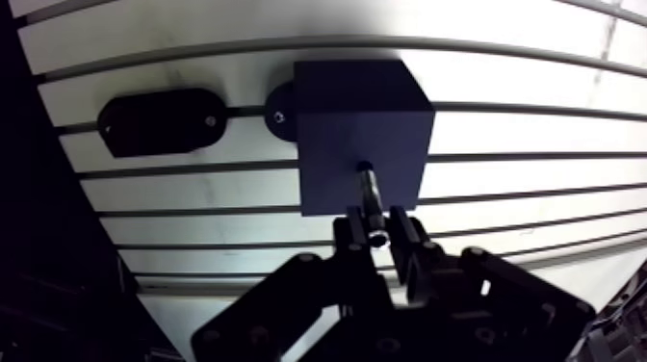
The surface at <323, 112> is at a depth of 186 millimeters.
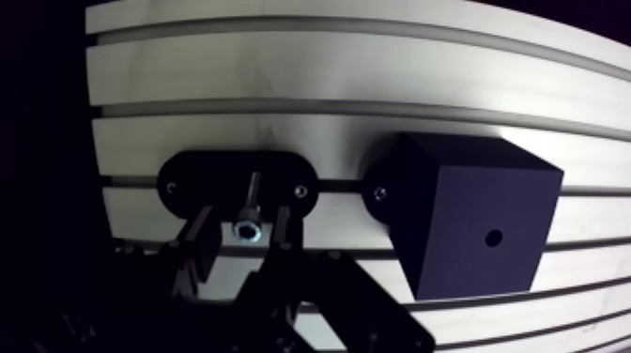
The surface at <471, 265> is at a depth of 169 millimeters.
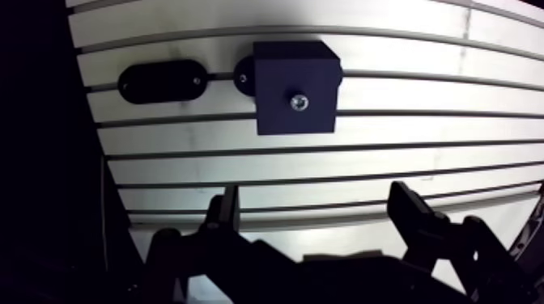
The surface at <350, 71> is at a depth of 337 millimeters.
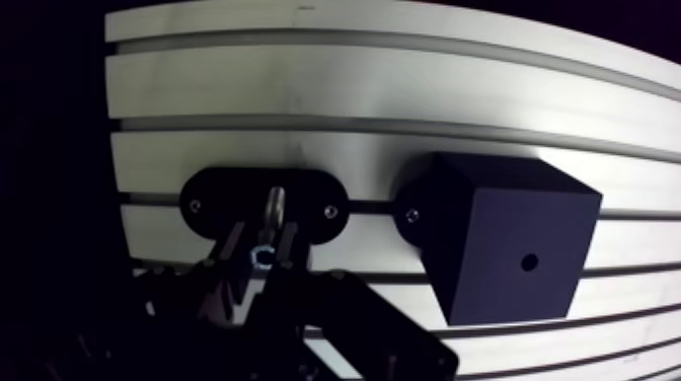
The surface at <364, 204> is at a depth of 243 millimeters.
